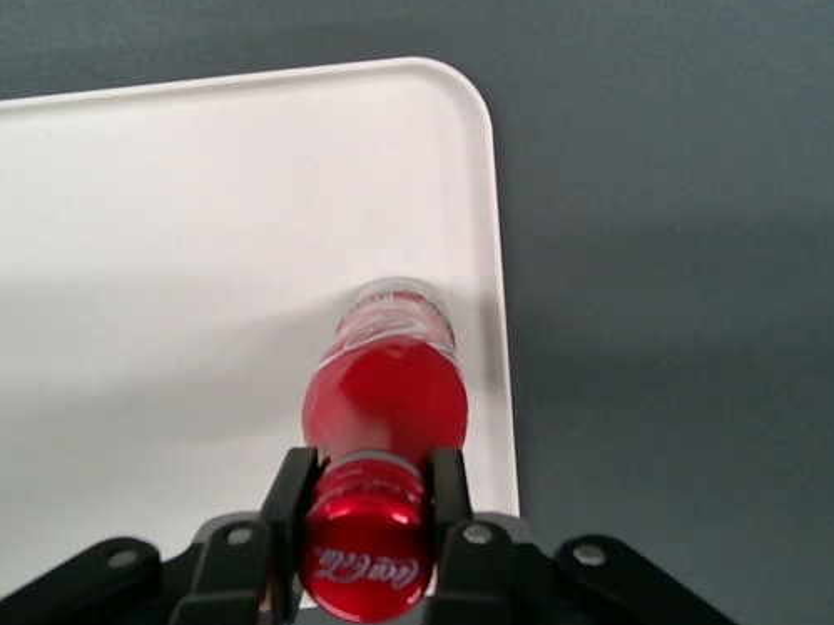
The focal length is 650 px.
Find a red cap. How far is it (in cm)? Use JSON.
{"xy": [368, 558], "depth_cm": 12.7}
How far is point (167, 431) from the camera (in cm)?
32.0
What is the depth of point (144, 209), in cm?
29.5
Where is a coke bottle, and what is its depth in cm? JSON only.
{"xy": [386, 395], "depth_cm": 18.0}
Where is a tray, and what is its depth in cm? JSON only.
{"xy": [111, 278], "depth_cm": 30.2}
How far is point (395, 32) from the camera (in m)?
0.284
